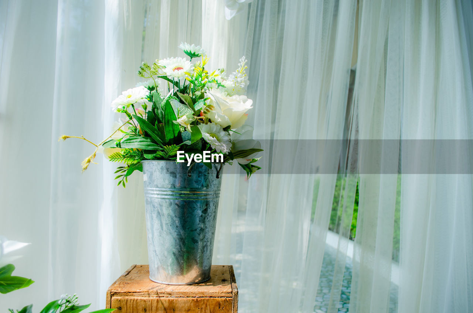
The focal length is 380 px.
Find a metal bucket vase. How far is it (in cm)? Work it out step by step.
Position in the image: (180, 220)
Endpoints: (180, 163), (181, 284)
Span in the image = √((181 - 180)² + (284 - 163)²) = 121 px
True span ≈ 24.0 cm
Distance = focal length × true span / span in the image = 380 × 24.0 / 121 = 75.4 cm
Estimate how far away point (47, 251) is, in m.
1.100
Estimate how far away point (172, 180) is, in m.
0.754
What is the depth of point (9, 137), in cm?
106.4
